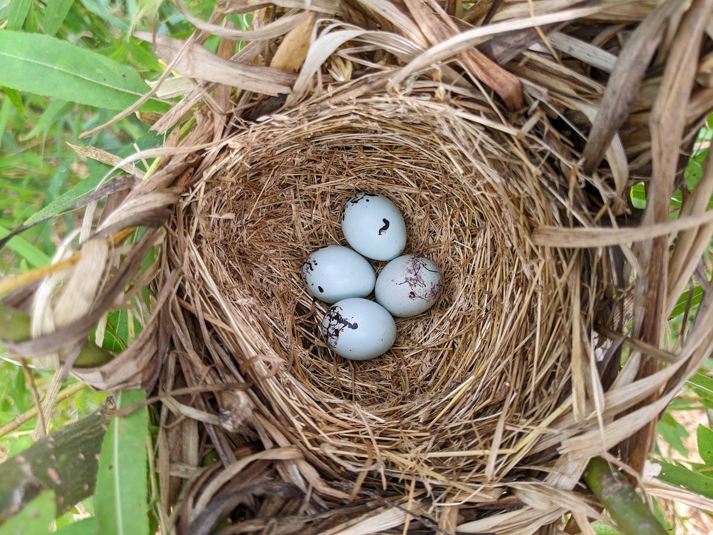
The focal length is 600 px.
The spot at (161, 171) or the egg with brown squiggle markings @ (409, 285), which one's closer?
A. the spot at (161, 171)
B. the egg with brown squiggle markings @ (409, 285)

A

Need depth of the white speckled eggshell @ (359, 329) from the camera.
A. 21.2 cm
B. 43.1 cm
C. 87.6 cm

A

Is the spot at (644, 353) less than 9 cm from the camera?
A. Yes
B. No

B

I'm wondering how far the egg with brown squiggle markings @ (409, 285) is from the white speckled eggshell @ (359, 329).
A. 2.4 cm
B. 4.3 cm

A

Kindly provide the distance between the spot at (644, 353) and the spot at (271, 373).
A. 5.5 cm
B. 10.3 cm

B

